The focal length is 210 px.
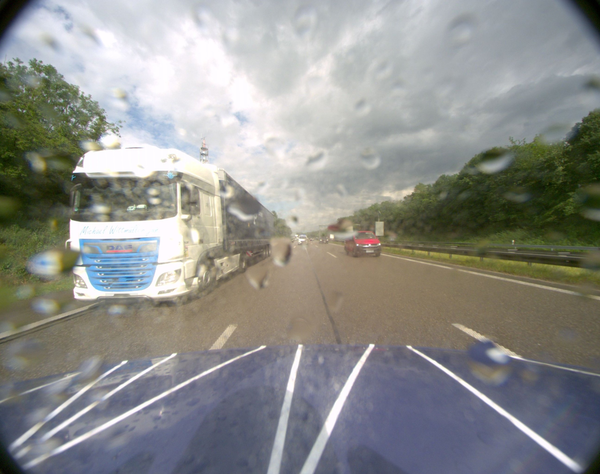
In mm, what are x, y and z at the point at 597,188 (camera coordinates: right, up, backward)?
(38136, 6586, -27142)

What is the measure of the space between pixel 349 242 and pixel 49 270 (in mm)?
17347

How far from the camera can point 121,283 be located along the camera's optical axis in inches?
180

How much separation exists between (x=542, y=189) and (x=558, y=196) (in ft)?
6.85

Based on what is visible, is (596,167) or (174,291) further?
(596,167)

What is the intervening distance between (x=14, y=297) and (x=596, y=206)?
4725 centimetres

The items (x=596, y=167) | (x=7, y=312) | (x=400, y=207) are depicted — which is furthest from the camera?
(x=400, y=207)

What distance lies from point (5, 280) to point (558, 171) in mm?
52160

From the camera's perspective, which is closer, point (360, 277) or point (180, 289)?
point (180, 289)

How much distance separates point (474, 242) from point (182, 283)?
48.9 meters

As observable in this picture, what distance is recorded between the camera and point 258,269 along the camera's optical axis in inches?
453

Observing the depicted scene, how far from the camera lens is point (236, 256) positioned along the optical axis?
29.6 feet

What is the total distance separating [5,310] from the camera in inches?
222

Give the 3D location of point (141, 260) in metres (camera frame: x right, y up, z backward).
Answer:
(-3.47, -0.45, -4.58)

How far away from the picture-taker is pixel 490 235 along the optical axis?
1485 inches

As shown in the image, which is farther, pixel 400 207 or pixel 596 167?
pixel 400 207

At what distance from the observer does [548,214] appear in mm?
30426

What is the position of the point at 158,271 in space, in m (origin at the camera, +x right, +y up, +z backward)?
(-3.05, -0.67, -4.49)

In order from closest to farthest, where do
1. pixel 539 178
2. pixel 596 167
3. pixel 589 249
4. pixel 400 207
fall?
pixel 589 249 → pixel 596 167 → pixel 539 178 → pixel 400 207

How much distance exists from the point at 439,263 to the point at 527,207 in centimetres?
3748

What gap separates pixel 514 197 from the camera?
3545cm

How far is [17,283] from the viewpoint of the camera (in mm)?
8450

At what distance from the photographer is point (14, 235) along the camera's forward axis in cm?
1029
